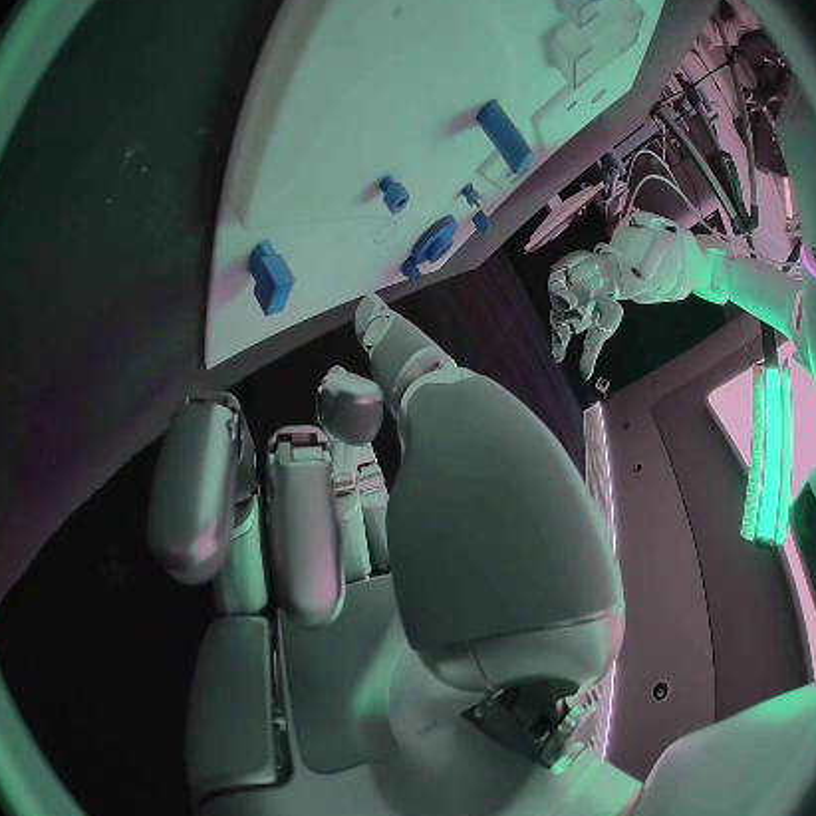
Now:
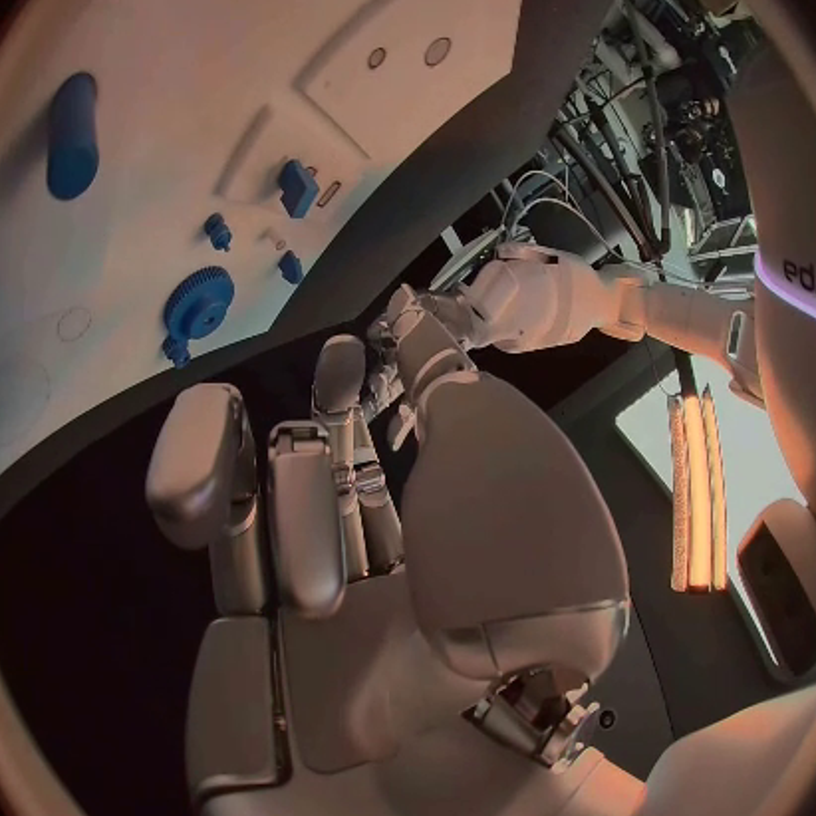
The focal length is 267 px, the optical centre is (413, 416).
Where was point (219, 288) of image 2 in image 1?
[452, 230]
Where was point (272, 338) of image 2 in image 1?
[433, 274]
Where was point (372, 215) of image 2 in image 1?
[525, 185]
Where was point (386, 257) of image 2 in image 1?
[517, 213]
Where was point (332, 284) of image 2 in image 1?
[482, 234]
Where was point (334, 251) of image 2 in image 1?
[496, 210]
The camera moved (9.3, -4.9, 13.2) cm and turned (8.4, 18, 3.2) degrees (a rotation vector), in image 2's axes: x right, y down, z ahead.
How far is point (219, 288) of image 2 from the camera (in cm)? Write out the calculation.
In image 1: (452, 230)
Lens distortion: too large to triangulate
Depth by eye ≈ 16.3 cm
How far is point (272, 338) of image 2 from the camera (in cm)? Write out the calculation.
In image 1: (433, 274)
Lens distortion: too large to triangulate
Depth by eye ≈ 39.0 cm
